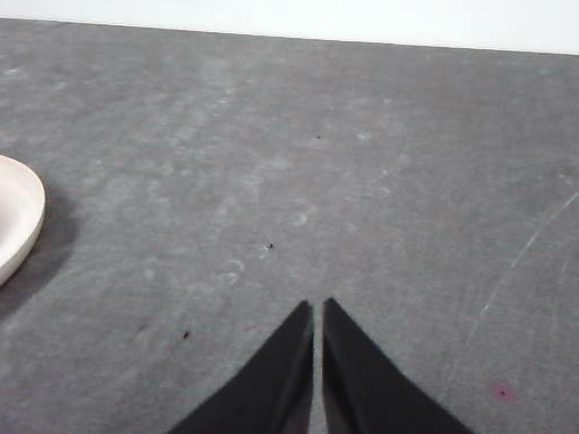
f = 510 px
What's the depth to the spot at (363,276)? 31 centimetres
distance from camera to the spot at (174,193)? 39 centimetres
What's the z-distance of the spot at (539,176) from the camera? 40 centimetres
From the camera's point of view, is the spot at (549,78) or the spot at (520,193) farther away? the spot at (549,78)
